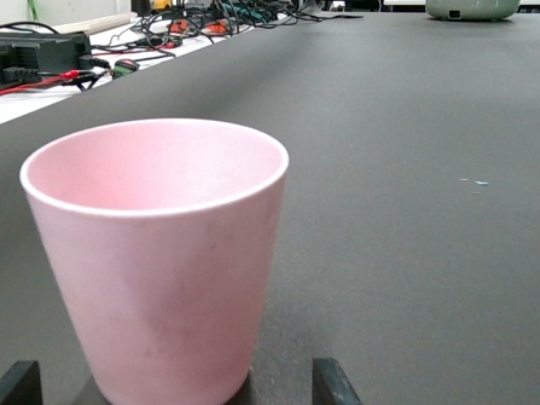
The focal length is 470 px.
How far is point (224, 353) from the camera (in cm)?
13.9
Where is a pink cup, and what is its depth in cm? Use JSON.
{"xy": [155, 212], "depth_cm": 10.3}
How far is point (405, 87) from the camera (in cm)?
57.4
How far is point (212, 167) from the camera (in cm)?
16.7
